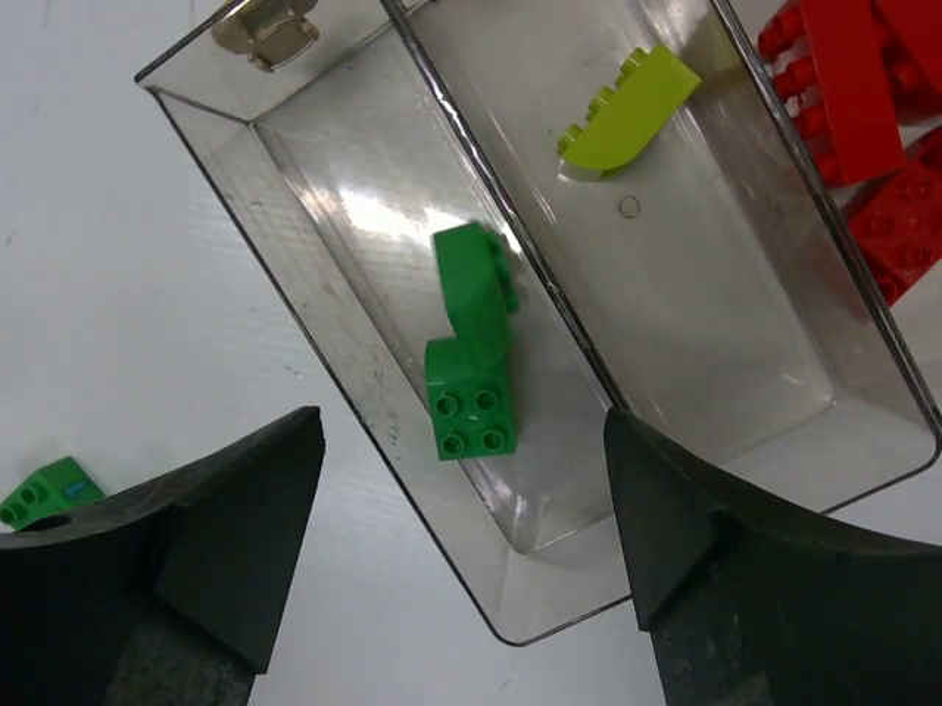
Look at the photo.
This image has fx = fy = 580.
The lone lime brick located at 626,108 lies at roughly 18.9 cm from the camera.
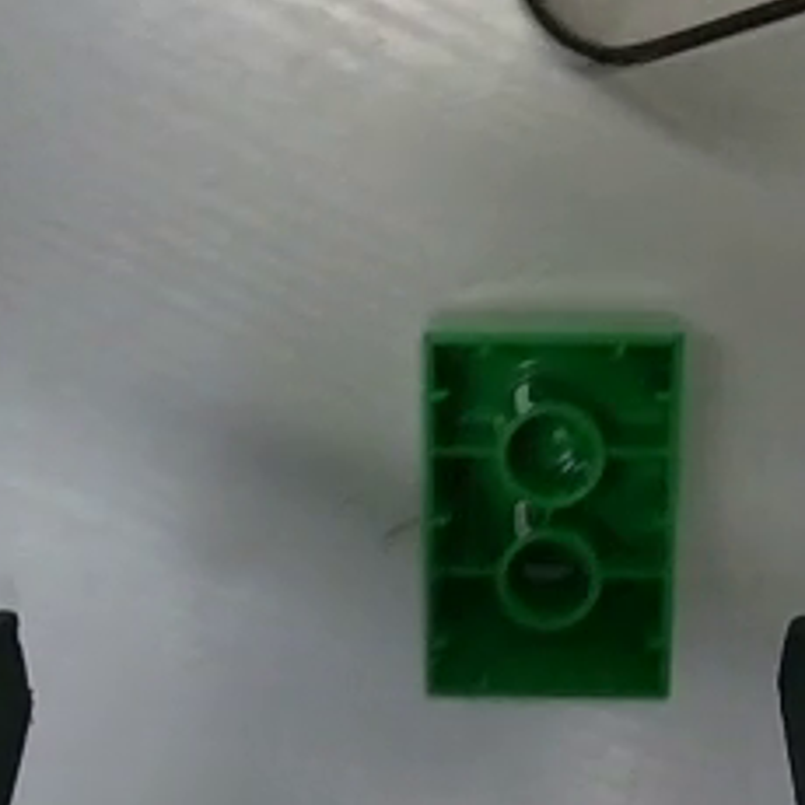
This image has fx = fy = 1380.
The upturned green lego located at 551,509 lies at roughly 17.0 cm from the camera.
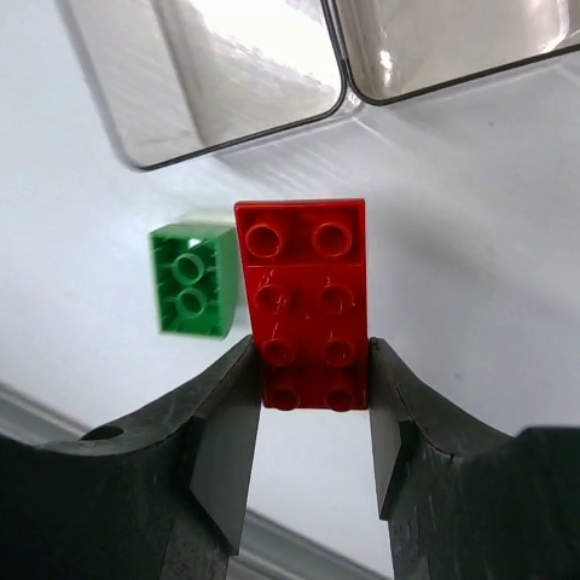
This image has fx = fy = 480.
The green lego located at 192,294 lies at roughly 21.2 cm from the camera.
